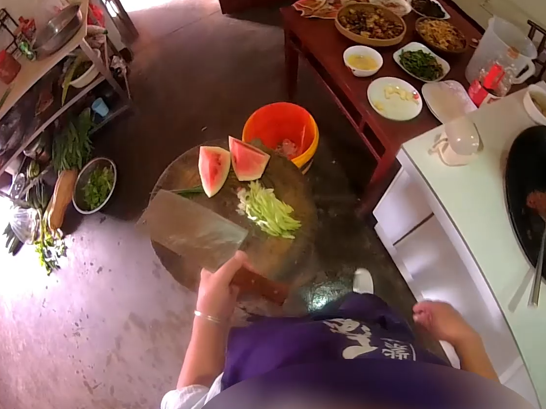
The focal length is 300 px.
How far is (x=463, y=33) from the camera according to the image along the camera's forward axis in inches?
37.46

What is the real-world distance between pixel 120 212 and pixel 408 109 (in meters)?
1.57

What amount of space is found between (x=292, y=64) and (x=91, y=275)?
5.198 feet

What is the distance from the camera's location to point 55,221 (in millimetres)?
1622

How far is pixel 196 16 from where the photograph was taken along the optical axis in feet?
6.95

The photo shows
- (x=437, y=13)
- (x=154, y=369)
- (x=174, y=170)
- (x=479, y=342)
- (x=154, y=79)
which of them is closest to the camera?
(x=479, y=342)

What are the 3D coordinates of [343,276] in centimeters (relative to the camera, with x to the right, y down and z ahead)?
(34.0, 35.0, 139.7)

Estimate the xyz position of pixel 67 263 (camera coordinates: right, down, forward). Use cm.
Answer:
(-134.8, 33.2, 158.8)

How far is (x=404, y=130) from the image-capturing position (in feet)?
2.73

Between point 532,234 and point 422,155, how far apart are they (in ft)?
1.67

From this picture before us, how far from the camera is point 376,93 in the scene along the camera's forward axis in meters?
0.87

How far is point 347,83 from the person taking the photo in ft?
3.01

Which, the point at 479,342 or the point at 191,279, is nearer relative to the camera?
the point at 479,342

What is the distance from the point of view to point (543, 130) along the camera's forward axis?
64.6 cm

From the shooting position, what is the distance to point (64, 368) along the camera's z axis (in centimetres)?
138.6

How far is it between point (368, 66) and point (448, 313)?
0.77 m

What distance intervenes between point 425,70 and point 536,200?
589 millimetres

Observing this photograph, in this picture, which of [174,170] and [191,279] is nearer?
[191,279]

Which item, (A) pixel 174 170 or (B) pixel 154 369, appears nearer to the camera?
(A) pixel 174 170

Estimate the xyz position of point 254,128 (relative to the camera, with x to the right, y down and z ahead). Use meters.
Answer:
(-0.082, -0.322, 1.238)

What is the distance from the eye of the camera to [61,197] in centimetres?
158.0

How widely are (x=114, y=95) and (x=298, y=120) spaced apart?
48.77 inches

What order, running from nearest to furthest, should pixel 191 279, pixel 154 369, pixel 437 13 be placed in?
pixel 191 279
pixel 437 13
pixel 154 369
